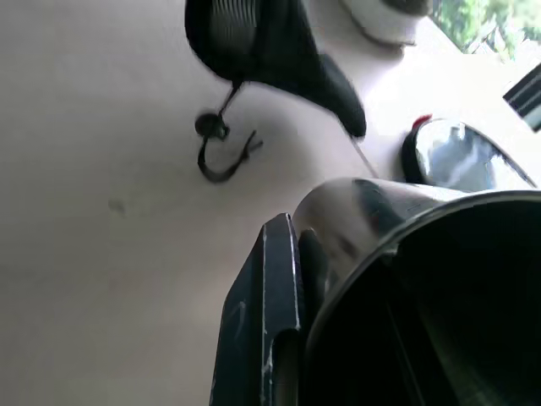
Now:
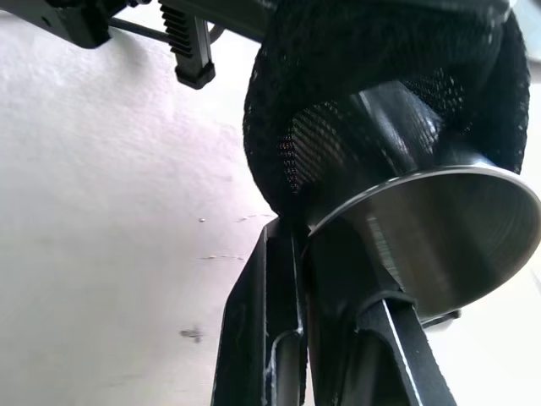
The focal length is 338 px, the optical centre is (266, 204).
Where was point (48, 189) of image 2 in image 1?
out of view
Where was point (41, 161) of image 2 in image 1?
out of view
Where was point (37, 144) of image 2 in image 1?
out of view
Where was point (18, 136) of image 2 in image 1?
out of view
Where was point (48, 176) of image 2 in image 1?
out of view
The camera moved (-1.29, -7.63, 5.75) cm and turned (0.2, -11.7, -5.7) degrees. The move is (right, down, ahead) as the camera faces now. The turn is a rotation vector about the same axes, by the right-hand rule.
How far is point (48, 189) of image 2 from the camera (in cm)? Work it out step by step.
Match in image 1: out of view, so can't triangulate
Depth by eye ≈ 15.2 cm
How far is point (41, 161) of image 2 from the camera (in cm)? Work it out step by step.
Match in image 1: out of view, so can't triangulate
Depth by eye ≈ 15.8 cm
